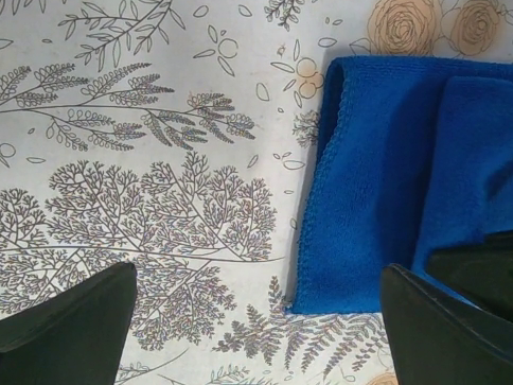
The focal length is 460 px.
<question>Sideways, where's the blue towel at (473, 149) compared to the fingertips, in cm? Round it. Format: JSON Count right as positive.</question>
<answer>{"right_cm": 11}</answer>
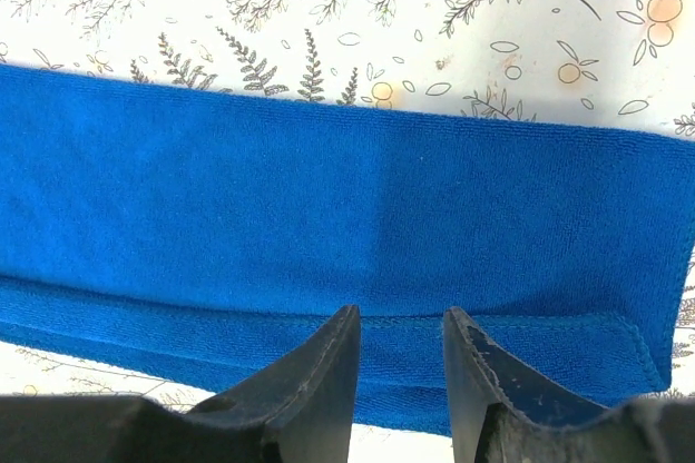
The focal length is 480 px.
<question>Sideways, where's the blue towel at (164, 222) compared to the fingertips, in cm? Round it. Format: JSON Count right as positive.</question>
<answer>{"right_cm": -11}</answer>
